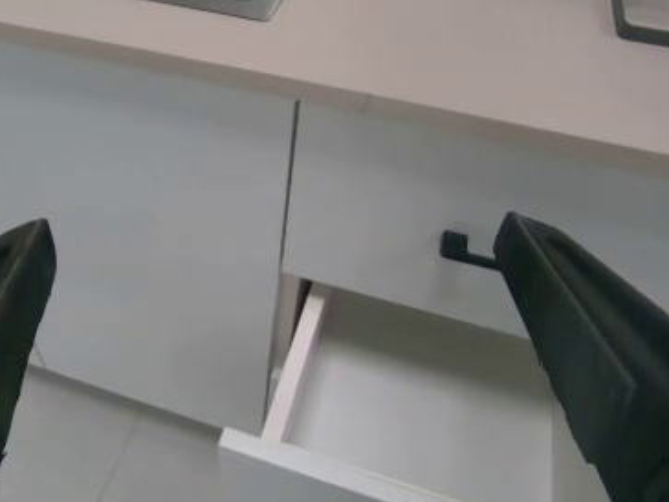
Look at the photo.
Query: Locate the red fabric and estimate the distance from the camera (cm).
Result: not in this picture
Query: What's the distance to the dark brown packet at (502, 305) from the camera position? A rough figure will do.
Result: can't see any dark brown packet
Query: The open white drawer at (429, 431): less than 50 cm from camera? True or false?
Result: false
